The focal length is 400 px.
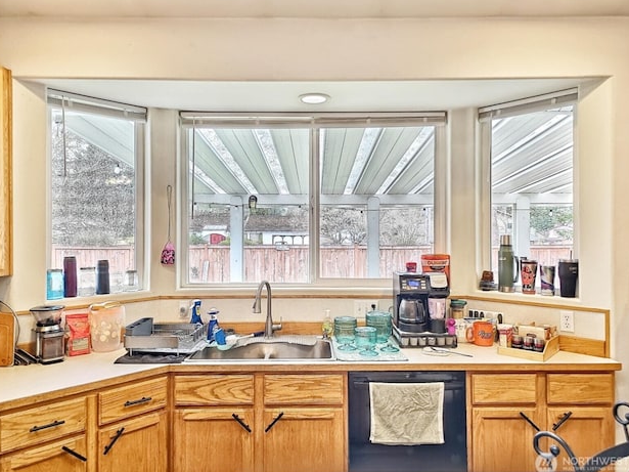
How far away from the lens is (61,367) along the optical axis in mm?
1908

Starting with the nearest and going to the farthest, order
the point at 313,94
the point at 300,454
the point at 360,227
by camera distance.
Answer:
the point at 300,454
the point at 313,94
the point at 360,227

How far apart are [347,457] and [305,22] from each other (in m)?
2.19

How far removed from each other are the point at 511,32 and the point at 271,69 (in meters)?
1.26

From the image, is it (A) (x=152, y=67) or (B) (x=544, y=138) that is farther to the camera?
(B) (x=544, y=138)

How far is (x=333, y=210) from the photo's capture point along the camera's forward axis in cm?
274

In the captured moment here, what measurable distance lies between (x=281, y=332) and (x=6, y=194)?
1643mm

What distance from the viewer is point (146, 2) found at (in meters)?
1.98

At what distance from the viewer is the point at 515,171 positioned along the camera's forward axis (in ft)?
8.31

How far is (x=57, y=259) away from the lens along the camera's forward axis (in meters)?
2.33

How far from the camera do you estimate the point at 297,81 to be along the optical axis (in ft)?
6.83

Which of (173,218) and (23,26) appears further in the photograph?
(173,218)

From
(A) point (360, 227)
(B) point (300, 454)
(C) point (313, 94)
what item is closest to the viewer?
(B) point (300, 454)

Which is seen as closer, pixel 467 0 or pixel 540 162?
pixel 467 0

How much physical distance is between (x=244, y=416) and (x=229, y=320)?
2.36 feet

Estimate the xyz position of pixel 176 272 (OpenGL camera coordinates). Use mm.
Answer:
(-897, -239, -2582)

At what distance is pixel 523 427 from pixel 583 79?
5.82ft

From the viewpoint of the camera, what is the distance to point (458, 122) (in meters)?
2.58

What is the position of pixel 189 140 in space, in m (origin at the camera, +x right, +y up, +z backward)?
(-0.84, 0.64, -2.68)

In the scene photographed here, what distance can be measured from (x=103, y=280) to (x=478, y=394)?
2147 millimetres

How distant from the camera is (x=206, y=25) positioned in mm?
2062

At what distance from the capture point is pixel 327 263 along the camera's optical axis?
2.72 meters

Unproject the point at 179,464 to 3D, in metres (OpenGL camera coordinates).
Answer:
(-0.65, -1.09, -1.90)
